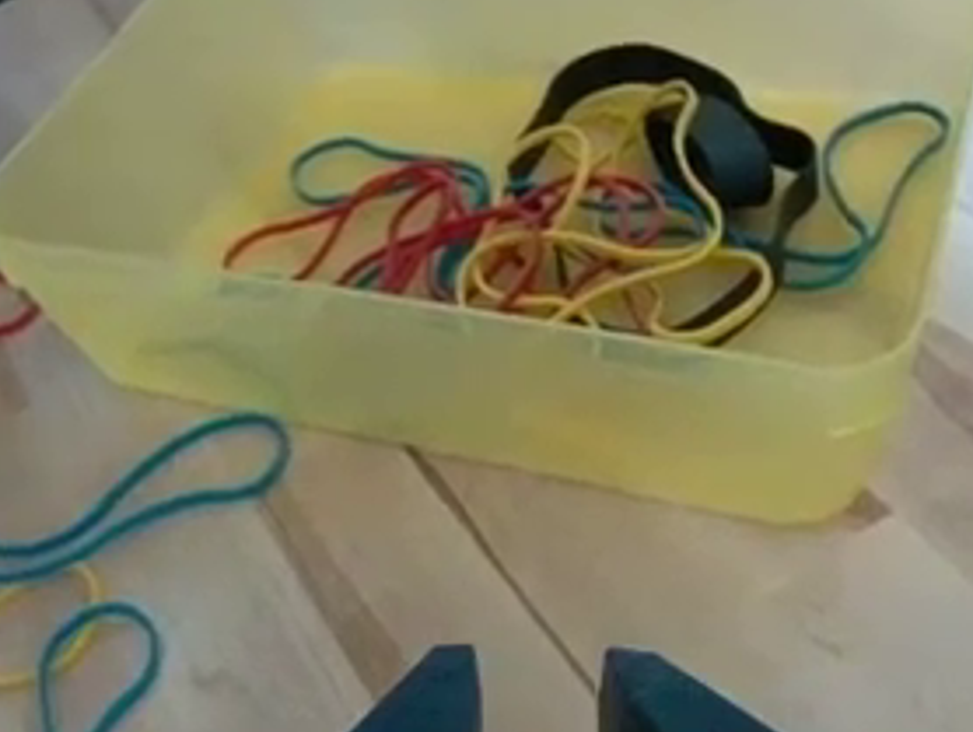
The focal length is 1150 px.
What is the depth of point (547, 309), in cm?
31.8
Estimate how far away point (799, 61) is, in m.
0.370
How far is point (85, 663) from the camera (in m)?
0.299
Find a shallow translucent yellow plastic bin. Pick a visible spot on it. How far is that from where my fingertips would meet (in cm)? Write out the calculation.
Where the fingertips would meet: at (561, 707), depth ≈ 10.9 cm
Shallow translucent yellow plastic bin: at (372, 12), depth ≈ 42.1 cm
Forward = object depth - fingertip depth = 42.1 - 10.9 = 31.2 cm
Right of the fingertips ≈ -3.9 cm
Down from the fingertips ≈ -20.4 cm
Total distance = sqrt(forward^2 + right^2 + down^2) = sqrt(31.2^2 + (-3.9)^2 + (-20.4)^2) = 37.5 cm
